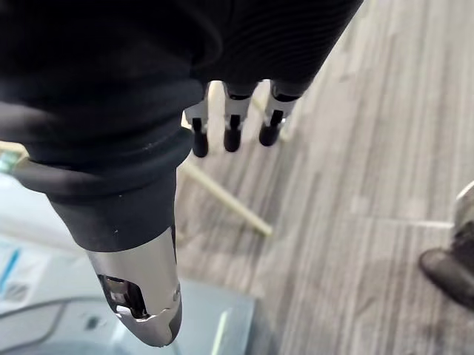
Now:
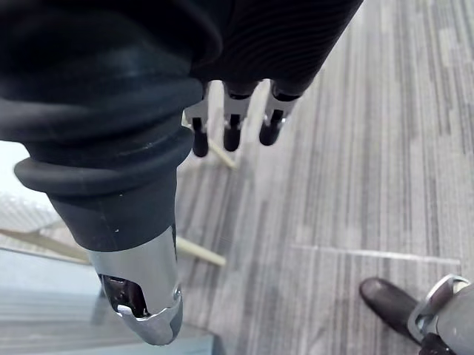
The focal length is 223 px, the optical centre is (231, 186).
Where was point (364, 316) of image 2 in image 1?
[421, 288]
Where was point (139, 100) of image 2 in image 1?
on the gripper
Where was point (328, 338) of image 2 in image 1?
[378, 308]
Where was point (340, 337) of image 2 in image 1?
[393, 308]
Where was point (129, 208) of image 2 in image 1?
on the gripper
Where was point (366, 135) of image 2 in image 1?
[442, 102]
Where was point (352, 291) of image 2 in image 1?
[410, 262]
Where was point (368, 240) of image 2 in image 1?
[434, 211]
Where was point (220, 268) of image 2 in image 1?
[265, 237]
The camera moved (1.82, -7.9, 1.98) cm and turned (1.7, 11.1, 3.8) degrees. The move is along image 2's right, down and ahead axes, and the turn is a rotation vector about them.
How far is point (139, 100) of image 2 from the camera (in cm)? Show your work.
In image 1: it moves with the camera, so can't triangulate
Depth ≈ 4.5 cm
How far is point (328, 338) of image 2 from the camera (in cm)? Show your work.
In image 1: (378, 308)
Lens distortion: small
With the camera's turn undone = (378, 308) rotated by (-1.7, -11.1, -3.8) degrees = (331, 296)
Shift in y = 296 - 338 = -42 px
Pixels from centre = 296 - 186 = 110 px
Depth = (focal length * move down - pixels from centre * move ahead) / shift = (223 * (-7.9) - 110 * 1.98) / (-42) = (-1761.7 - 217.8) / (-42) = -1979.5 / (-42) = 47.1 cm
